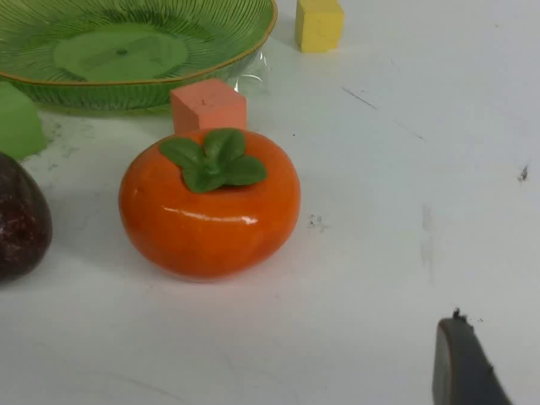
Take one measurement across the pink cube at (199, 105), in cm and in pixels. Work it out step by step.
Actual size ≈ 4.9 cm
Endpoints: (171, 108), (246, 102)
Size in pixels = sqrt((246 - 171)^2 + (108 - 102)^2) = 75 px
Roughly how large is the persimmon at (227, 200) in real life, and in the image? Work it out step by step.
Actual size ≈ 8.5 cm
Endpoints: (123, 221), (299, 186)
Size in pixels = sqrt((299 - 123)^2 + (221 - 186)^2) = 179 px
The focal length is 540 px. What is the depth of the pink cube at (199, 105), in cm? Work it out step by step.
Depth = focal length * actual size / size in pixels = 540 * 4.9 / 75 = 35.3 cm
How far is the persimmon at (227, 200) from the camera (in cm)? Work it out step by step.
Depth = focal length * actual size / size in pixels = 540 * 8.5 / 179 = 25.6 cm
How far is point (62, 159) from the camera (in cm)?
34.4
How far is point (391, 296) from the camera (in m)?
0.283
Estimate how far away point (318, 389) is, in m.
0.240
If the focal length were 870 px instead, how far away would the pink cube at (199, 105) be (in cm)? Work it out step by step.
Depth = focal length * actual size / size in pixels = 870 * 4.9 / 75 = 56.8 cm
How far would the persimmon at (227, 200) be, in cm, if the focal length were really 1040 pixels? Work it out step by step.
Depth = focal length * actual size / size in pixels = 1040 * 8.5 / 179 = 49.4 cm
